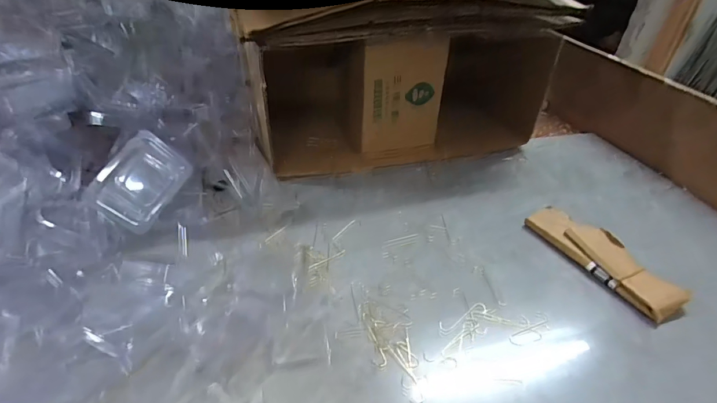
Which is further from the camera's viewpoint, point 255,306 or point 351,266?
point 351,266

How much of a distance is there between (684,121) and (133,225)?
927 millimetres

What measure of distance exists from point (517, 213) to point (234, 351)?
0.45 m

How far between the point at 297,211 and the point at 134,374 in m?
0.29

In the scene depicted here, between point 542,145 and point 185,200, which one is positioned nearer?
point 185,200

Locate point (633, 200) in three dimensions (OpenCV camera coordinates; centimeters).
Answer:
(48.4, -0.2, 71.2)

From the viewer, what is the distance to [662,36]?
1.53 metres

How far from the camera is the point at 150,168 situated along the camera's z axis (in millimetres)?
523

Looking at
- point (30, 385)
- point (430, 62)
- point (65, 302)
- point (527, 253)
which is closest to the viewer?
point (30, 385)

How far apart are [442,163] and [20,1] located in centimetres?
64.6

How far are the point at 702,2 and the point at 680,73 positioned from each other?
0.25 m

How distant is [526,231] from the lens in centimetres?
59.2

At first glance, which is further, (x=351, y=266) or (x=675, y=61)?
(x=675, y=61)

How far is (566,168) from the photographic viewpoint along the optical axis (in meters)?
0.79

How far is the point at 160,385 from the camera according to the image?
374 mm

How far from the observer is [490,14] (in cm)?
57.8

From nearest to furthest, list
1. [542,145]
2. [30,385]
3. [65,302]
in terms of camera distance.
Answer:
[30,385] < [65,302] < [542,145]

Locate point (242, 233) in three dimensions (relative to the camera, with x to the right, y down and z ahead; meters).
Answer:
(-0.155, 0.042, 0.544)

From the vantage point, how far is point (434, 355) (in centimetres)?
41.2

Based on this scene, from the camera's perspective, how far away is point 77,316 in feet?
1.25

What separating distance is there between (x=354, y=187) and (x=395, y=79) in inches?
7.81

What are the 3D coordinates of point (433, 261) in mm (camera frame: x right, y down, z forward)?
(98, 78, 530)

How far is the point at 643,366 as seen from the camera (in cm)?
42.1
